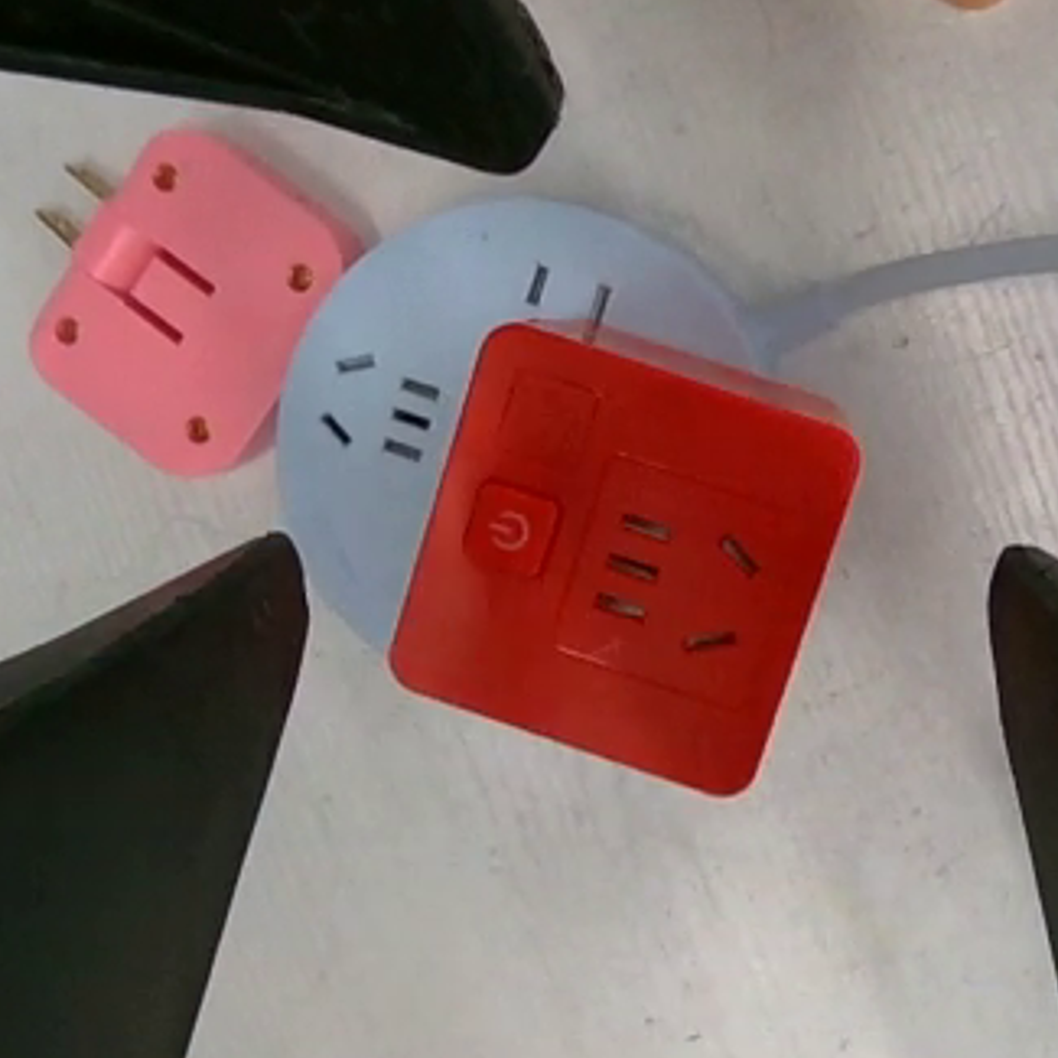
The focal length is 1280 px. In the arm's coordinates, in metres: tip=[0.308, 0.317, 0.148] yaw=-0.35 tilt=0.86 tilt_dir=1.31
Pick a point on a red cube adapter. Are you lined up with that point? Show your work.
Red cube adapter: at (642, 499)
Spot straight below the gripper: (681, 533)
Error right in the image ≈ -0.005 m
Error up in the image ≈ 0.005 m
Image right, in the arm's axes = (cos(yaw), sin(yaw)) = (cos(-0.35), sin(-0.35)) = (0.939, -0.343)
Image up, in the arm's axes = (-sin(yaw), cos(yaw)) = (0.343, 0.939)
Move = error right * image right + error up * image up = -0.005 * (0.939, -0.343) + 0.005 * (0.343, 0.939) = (-0.003, 0.006) m
Target = tip + move = (0.308, 0.317) + (-0.003, 0.006) = (0.305, 0.323) m
Length of the move = sqrt((-0.003)^2 + 0.006^2) = 0.007 m
Lined up (within 0.02 m)? 0.007 < 0.02, so yes
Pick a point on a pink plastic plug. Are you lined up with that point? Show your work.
Pink plastic plug: at (200, 271)
Spot straight below the gripper: (681, 533)
Error right in the image ≈ -0.110 m
Error up in the image ≈ 0.045 m
Image right, in the arm's axes = (cos(yaw), sin(yaw)) = (cos(-0.35), sin(-0.35)) = (0.939, -0.343)
Image up, in the arm's axes = (-sin(yaw), cos(yaw)) = (0.343, 0.939)
Move = error right * image right + error up * image up = -0.110 * (0.939, -0.343) + 0.045 * (0.343, 0.939) = (-0.088, 0.080) m
Target = tip + move = (0.308, 0.317) + (-0.088, 0.080) = (0.220, 0.397) m
Length of the move = sqrt((-0.088)^2 + 0.080^2) = 0.119 m
Lined up (within 0.02 m)? 0.119 >= 0.02, so no
